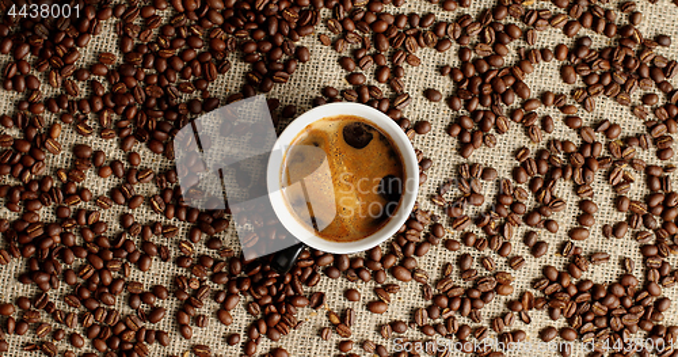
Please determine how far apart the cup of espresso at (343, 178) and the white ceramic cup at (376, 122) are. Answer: around 3.8 cm
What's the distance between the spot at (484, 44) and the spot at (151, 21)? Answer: around 20.5 cm
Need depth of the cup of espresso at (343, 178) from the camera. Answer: around 37.9 cm
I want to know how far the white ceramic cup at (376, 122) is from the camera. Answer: around 36.5 cm
